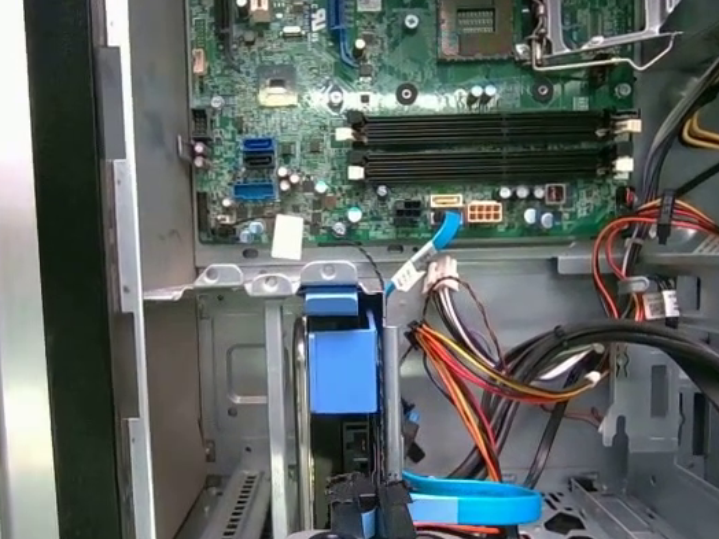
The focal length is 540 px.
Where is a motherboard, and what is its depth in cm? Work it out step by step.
Position in the image: (369, 102)
Edge pixels: (192, 105), (633, 105)
Span in the image = 633 - 192 = 441 px
Actual span ≈ 24.6 cm
Distance = focal length * actual span / span in the image = 540 * 24.6 / 441 = 30.1 cm
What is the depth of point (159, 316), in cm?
25.2
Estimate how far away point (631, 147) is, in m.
0.280
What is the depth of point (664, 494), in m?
0.283
